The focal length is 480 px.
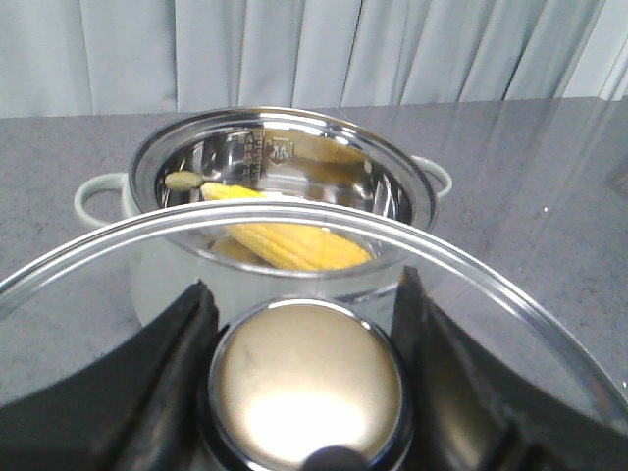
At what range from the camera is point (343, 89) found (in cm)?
83.4

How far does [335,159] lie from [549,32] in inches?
27.96

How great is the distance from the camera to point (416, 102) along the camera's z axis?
91.9cm

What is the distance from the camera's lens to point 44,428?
0.205 feet

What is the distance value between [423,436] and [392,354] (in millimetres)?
16

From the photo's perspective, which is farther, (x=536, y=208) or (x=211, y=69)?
(x=211, y=69)

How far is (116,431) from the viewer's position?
0.064m

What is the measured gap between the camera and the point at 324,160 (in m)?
0.472

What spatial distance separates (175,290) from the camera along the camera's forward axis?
0.307m

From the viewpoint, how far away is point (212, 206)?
18.2cm

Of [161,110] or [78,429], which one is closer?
[78,429]

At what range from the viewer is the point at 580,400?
147 mm

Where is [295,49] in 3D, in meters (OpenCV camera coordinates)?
(-0.030, -0.257, 0.754)

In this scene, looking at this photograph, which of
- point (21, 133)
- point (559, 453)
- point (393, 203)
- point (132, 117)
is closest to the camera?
point (559, 453)

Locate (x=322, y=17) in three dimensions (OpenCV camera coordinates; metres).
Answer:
(0.011, -0.298, 0.733)

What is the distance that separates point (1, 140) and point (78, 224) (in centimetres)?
20.4

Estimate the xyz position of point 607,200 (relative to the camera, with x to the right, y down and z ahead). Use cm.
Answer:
(42.8, -1.9, 70.9)

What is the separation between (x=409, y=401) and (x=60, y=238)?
1.525ft

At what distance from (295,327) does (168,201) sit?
308 mm

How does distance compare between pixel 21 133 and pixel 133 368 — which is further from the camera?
pixel 21 133

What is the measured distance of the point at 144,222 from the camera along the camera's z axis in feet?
0.563

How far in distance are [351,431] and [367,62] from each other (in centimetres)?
79.4

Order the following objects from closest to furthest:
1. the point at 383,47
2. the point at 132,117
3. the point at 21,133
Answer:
the point at 21,133 → the point at 132,117 → the point at 383,47
